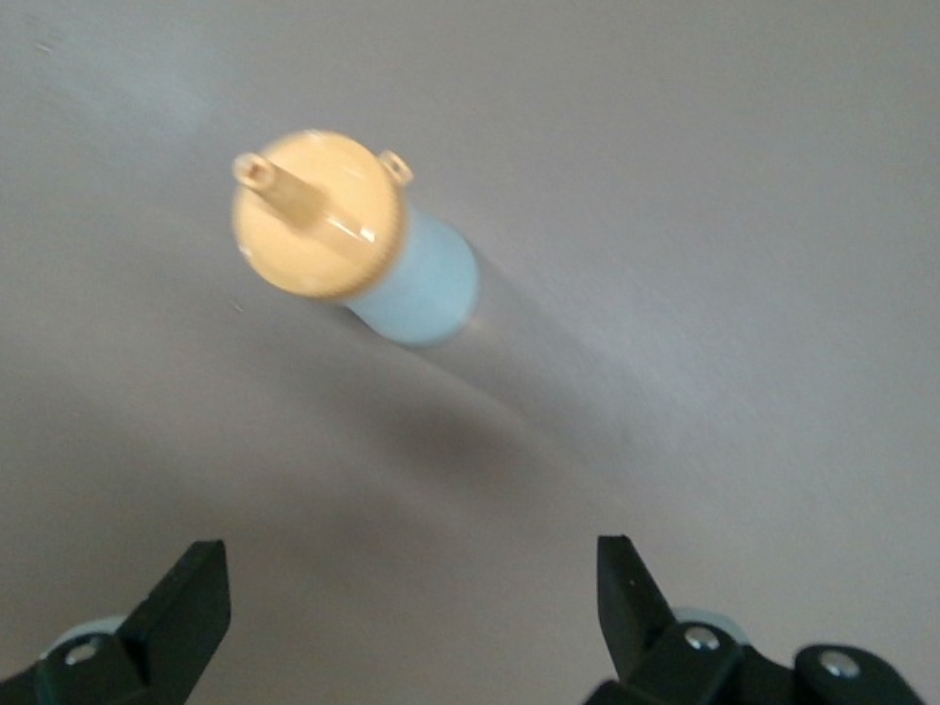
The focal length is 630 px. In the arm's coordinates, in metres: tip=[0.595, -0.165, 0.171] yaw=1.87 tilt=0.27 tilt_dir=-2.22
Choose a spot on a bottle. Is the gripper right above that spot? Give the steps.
Bottle: at (349, 243)
Where the gripper would land: (485, 462)
Gap right in the image ≈ -0.024 m
Gap up in the image ≈ 0.086 m
Image right, in the arm's axes = (cos(yaw), sin(yaw)) = (cos(1.87), sin(1.87)) = (-0.295, 0.956)
Image up, in the arm's axes = (-sin(yaw), cos(yaw)) = (-0.956, -0.295)
Move = gap right · image right + gap up · image up = -0.024 · (-0.295, 0.956) + 0.086 · (-0.956, -0.295) = (-0.075, -0.048) m
New position = tip + move = (0.595, -0.165) + (-0.075, -0.048) = (0.520, -0.213) m
Length of the move = √((-0.075)² + (-0.048)²) = 0.089 m
Lined up (within 0.02 m)? 0.089 ≥ 0.02, so no
